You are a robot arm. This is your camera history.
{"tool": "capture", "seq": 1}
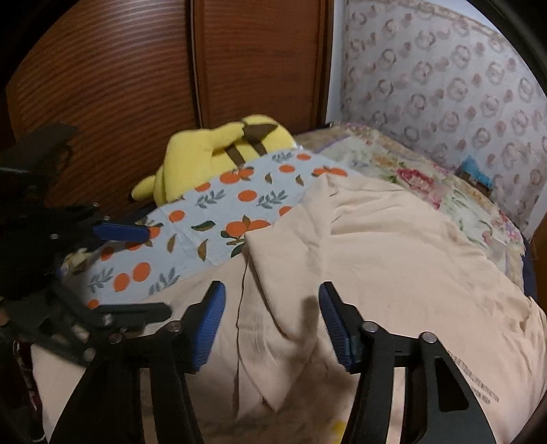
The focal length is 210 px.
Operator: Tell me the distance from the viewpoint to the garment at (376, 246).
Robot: 0.203 meters
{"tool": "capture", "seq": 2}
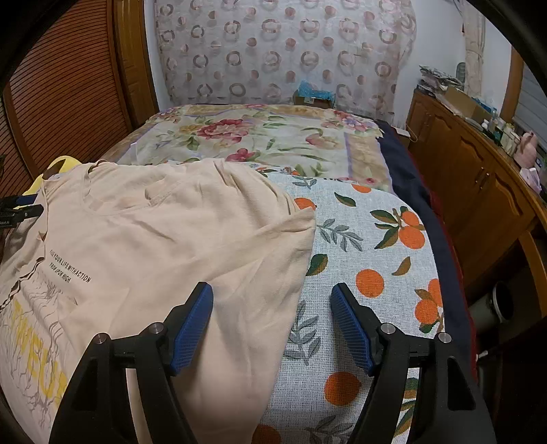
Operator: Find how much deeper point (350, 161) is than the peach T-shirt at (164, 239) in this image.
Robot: 0.490 meters
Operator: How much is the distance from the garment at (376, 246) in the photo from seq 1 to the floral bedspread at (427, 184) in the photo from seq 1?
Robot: 0.807 meters
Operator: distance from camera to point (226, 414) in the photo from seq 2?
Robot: 0.077 meters
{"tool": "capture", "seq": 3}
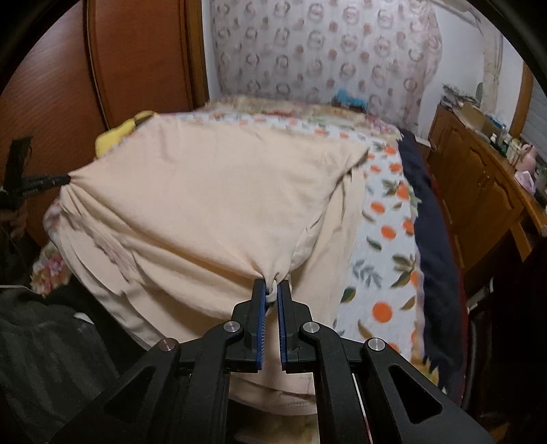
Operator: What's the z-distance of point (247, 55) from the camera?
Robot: 1.510 meters
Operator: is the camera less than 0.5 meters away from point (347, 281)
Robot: Yes
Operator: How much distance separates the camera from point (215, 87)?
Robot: 1.846 meters
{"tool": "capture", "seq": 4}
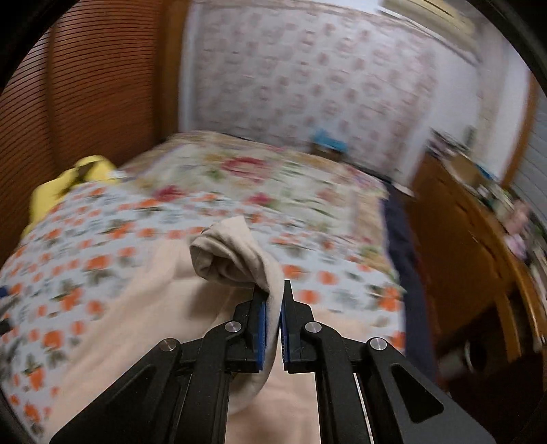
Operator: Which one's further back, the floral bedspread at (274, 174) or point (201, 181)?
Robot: The floral bedspread at (274, 174)
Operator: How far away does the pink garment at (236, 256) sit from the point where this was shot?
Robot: 0.114 meters
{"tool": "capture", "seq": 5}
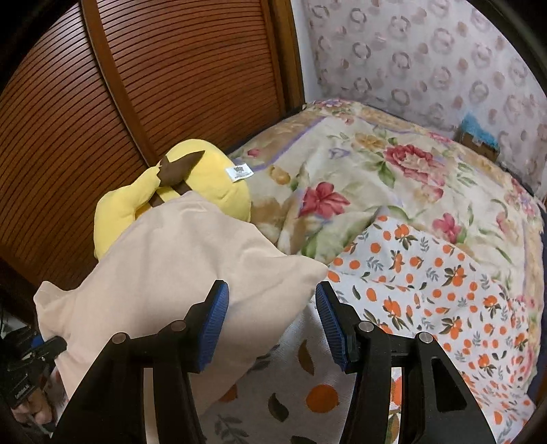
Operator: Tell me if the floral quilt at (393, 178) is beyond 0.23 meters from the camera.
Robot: Yes
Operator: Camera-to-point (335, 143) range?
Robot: 0.664 meters
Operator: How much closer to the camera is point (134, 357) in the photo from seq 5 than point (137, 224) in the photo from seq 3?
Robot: 0.118 meters
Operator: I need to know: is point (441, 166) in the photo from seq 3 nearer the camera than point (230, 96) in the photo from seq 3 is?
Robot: Yes
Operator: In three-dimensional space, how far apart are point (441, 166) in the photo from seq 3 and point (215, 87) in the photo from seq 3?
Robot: 2.290 meters
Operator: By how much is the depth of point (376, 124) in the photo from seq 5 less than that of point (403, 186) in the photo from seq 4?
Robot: 0.965 meters
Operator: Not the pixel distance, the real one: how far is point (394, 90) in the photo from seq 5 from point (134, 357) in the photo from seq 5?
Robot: 1.673 meters
